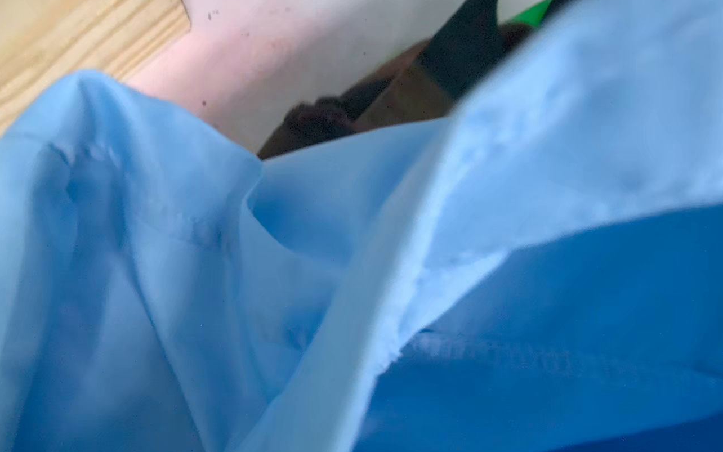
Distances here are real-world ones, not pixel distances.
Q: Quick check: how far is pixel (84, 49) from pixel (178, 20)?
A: Approx. 7.2 centimeters
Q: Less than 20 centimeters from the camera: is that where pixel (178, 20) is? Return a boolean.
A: False
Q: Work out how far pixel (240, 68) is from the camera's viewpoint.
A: Approx. 27.5 centimeters
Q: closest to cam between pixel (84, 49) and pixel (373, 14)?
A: Pixel (84, 49)
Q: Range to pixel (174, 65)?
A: Approx. 26.9 centimeters
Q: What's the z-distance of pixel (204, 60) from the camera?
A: Approx. 27.2 centimeters
